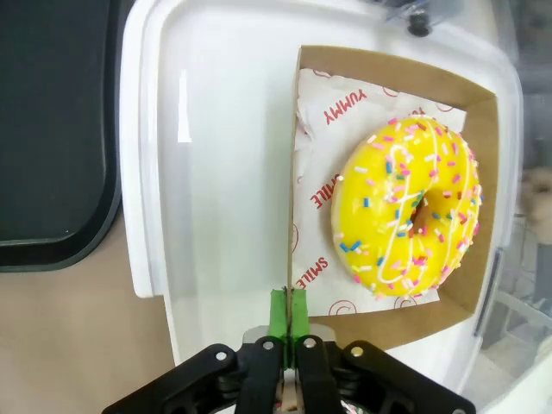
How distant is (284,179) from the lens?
0.601 feet

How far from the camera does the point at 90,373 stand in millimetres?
181

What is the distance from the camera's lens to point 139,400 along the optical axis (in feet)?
0.231

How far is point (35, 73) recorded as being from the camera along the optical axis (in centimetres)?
13.1

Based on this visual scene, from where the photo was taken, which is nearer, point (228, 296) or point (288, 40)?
point (288, 40)

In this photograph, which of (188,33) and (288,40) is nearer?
(188,33)

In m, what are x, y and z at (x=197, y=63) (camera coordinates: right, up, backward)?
(-0.043, 0.081, -0.151)

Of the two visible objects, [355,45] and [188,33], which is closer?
[188,33]

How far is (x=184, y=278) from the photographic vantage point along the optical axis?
0.178 metres

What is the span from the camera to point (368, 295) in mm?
170

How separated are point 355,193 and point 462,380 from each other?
301mm

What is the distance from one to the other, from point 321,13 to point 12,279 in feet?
0.855

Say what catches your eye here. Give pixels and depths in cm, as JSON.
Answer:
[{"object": "white tray", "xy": [211, 172], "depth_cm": 17.0}]

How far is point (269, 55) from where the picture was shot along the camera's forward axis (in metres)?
0.163

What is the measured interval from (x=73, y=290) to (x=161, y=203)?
0.091 m

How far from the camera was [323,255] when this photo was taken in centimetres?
15.8

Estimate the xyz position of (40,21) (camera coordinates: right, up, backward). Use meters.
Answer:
(-0.146, 0.118, -0.123)

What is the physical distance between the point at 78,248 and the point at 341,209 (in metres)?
0.146
